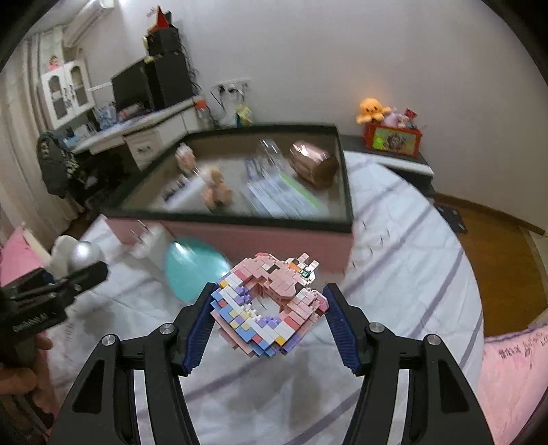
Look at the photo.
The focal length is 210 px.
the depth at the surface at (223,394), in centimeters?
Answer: 12 cm.
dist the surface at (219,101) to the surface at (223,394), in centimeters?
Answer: 157 cm.
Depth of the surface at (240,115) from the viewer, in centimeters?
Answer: 113 cm.
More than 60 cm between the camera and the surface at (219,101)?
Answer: Yep.
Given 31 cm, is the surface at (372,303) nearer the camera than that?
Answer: Yep.
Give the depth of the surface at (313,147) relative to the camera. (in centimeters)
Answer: 25 cm.
